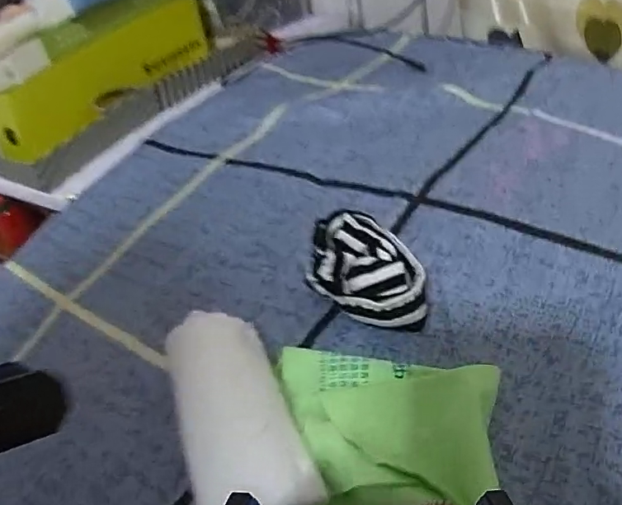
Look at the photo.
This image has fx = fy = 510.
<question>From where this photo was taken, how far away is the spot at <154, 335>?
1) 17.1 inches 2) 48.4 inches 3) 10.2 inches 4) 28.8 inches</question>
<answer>3</answer>
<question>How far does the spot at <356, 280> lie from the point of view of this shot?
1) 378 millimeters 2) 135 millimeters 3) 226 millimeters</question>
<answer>3</answer>
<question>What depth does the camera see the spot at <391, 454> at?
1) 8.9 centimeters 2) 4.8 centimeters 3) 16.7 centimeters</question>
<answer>3</answer>
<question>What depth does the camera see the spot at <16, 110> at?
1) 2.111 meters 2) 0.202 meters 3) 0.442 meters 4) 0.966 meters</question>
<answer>3</answer>
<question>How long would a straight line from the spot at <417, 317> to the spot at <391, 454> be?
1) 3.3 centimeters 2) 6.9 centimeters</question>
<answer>2</answer>
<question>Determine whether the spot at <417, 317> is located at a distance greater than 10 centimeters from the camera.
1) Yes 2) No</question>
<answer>1</answer>
